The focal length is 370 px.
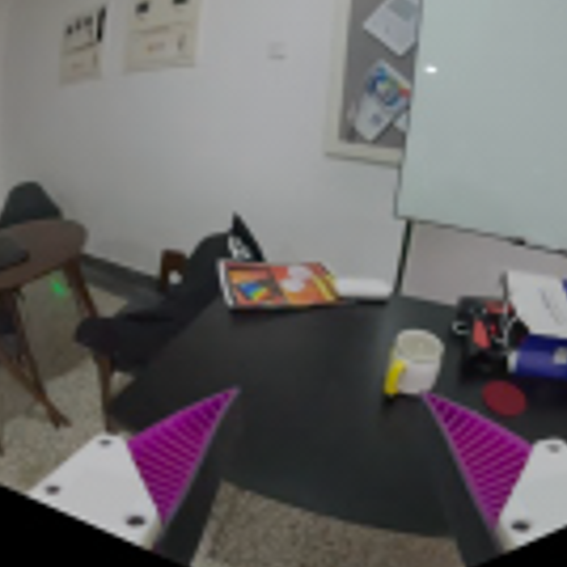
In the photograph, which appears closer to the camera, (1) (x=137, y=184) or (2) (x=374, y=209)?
(2) (x=374, y=209)

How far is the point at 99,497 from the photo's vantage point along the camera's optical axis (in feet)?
0.246

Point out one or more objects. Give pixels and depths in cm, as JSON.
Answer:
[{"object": "small pale yellow cup", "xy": [412, 361], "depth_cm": 56.1}, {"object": "speckled grey mat", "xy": [323, 535], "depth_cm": 104.5}, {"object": "dark table", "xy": [302, 421], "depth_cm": 55.1}, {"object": "whiteboard", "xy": [547, 116], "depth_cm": 79.9}, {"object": "magazine", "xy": [285, 285], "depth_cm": 90.7}, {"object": "blue bottle", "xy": [547, 357], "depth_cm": 59.2}]

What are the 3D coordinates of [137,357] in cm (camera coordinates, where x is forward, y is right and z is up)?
(96.7, -41.2, -20.9)

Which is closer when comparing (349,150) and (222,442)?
(222,442)

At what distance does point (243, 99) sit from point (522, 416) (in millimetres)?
1631

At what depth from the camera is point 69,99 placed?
1.986 meters

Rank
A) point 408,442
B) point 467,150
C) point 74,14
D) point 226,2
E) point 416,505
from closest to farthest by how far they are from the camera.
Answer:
point 416,505 → point 408,442 → point 467,150 → point 226,2 → point 74,14

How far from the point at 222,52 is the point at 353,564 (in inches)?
84.63

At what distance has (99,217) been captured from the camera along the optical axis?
231.6 cm

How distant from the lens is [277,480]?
1.489 feet

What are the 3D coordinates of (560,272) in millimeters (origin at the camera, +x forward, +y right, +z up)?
(1300, 1212, 26)

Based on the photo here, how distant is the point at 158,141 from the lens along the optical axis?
1845 mm

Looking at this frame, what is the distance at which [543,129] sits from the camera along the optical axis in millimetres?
819

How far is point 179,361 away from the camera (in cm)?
65.8

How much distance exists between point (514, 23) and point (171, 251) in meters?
1.508

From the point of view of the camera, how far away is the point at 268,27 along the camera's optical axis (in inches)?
53.54

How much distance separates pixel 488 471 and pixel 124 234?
97.49 inches
